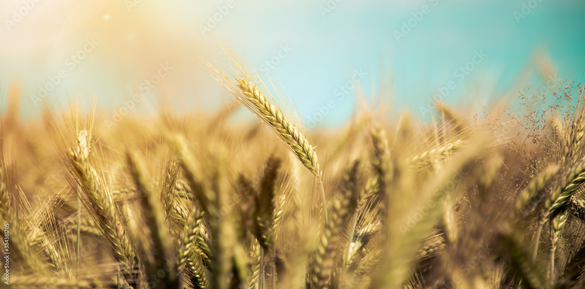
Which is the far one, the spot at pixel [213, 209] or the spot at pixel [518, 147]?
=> spot at pixel [518, 147]
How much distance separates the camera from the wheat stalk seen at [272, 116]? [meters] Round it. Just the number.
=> 0.24
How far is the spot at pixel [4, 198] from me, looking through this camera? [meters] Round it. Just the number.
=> 0.21
